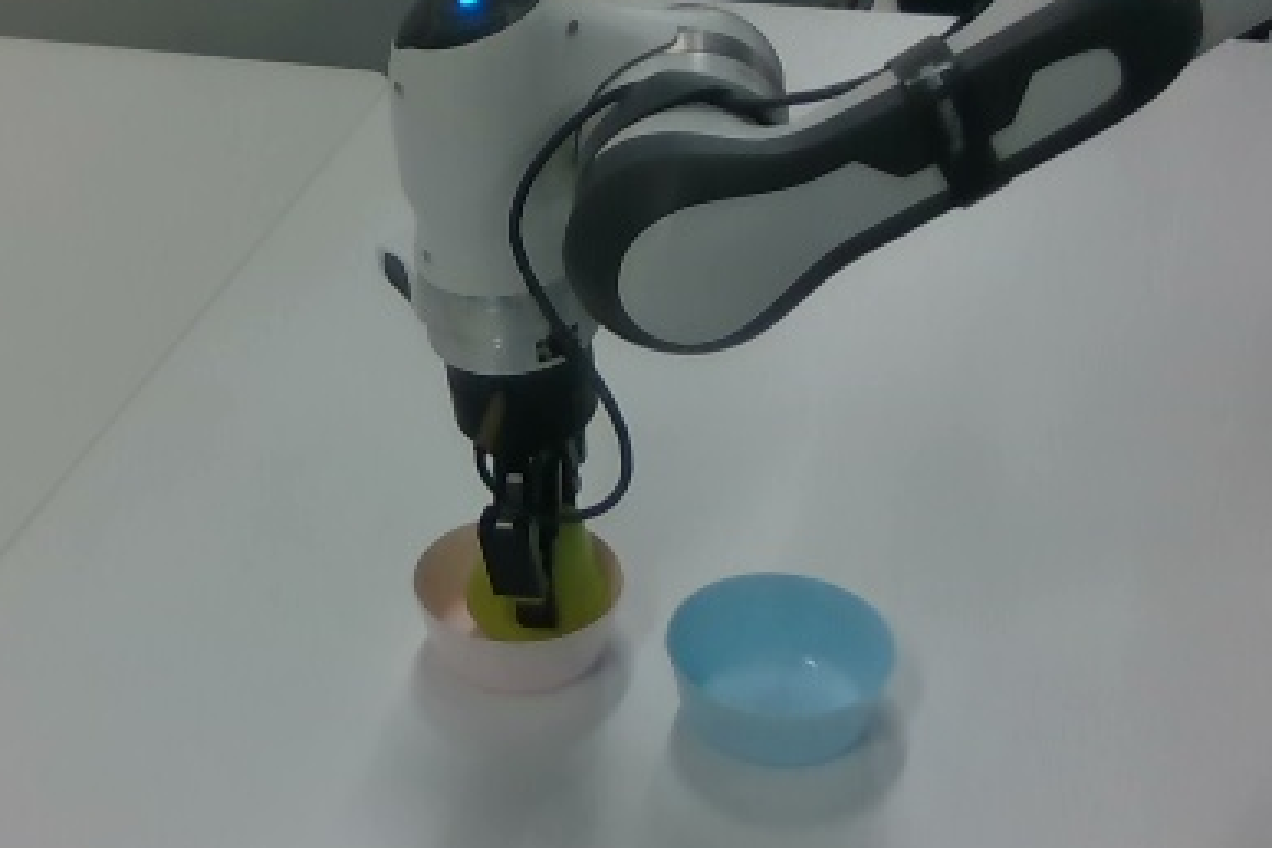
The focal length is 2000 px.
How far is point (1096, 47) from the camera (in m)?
0.77
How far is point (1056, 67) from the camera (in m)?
0.77
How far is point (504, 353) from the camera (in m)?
0.95
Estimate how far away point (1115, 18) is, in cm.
76.0
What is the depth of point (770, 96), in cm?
85.8
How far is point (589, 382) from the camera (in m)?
0.99
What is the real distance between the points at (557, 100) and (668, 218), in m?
0.10
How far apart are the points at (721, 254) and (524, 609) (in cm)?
30.7
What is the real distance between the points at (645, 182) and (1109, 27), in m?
0.18
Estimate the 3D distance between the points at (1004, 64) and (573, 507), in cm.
39.3
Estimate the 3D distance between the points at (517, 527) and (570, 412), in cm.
6.2
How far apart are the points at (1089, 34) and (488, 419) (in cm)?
33.7
